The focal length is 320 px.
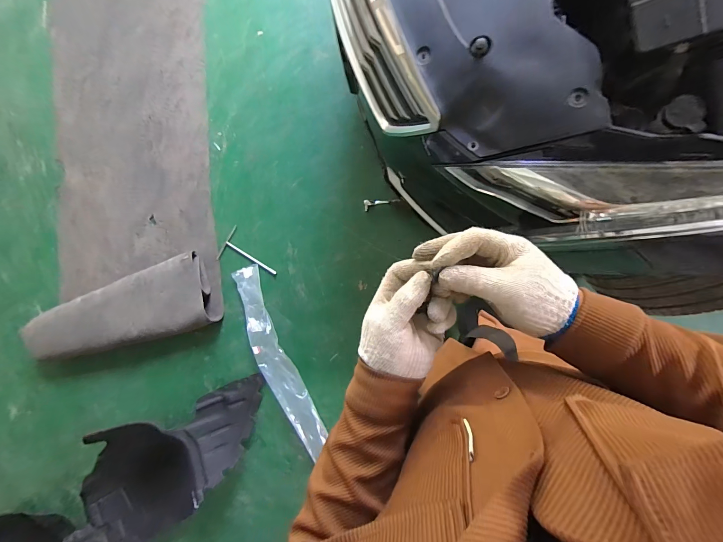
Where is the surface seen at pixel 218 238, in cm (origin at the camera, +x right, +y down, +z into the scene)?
(-69.9, -16.1, 154.2)

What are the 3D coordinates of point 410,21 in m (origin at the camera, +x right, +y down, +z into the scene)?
(0.090, -0.457, 0.577)

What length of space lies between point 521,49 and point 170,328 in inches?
67.33

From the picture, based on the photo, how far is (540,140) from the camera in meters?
0.549

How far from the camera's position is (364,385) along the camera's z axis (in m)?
0.345

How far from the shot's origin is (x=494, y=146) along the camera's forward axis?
22.85 inches

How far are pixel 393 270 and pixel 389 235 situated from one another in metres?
1.086

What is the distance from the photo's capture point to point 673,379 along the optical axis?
27.1cm

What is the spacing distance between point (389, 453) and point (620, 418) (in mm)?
217

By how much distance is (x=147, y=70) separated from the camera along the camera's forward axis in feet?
5.200

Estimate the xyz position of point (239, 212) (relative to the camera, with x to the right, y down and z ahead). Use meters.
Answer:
(-0.591, -0.286, 1.526)

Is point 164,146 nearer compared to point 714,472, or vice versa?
point 714,472

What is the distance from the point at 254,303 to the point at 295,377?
397 millimetres

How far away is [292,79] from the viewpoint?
4.986 ft

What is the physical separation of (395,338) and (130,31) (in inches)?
83.77

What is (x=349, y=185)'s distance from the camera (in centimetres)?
145.5

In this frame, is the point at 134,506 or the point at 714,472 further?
the point at 134,506

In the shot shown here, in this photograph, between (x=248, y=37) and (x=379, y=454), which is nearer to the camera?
(x=379, y=454)

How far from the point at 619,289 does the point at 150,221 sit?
6.412 ft

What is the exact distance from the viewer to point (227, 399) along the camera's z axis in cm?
148.8

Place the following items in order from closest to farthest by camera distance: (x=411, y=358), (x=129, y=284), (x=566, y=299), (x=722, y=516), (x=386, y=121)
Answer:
(x=722, y=516), (x=566, y=299), (x=411, y=358), (x=386, y=121), (x=129, y=284)

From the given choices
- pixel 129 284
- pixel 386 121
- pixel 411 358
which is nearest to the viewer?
pixel 411 358

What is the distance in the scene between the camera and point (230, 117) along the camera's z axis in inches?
59.99
